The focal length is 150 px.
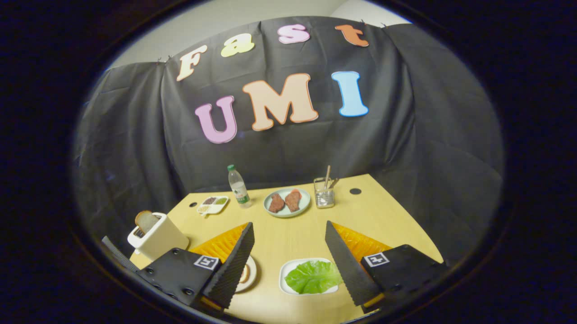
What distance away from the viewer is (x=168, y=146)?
76.1 cm

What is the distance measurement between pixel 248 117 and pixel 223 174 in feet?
1.427

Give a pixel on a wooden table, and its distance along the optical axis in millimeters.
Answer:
(370, 211), 501 millimeters

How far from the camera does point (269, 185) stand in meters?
0.892

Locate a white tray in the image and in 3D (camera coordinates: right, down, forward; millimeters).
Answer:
[285, 274], at (-18, 325, 292)

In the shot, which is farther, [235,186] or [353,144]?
[353,144]

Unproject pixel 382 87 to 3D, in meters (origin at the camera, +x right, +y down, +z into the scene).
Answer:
(0.501, -0.507, 0.583)

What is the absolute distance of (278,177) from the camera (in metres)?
0.871

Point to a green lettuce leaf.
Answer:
(313, 277)

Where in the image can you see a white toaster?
[157,236]

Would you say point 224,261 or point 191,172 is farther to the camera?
point 191,172

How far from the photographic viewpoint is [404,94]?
1.815 ft

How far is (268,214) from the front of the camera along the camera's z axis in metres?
0.587

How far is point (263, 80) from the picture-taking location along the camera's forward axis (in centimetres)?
65.1

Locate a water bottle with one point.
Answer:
(239, 186)

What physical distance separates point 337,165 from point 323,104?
398 mm

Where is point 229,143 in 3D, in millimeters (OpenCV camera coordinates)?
(-362, -161, 796)

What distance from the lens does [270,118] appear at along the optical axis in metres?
0.740

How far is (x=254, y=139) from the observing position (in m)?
0.786

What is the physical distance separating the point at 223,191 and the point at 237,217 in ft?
1.335

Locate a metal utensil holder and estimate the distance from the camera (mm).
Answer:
[324,194], 590 mm

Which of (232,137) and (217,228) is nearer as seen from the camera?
(217,228)

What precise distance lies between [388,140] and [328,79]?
514mm
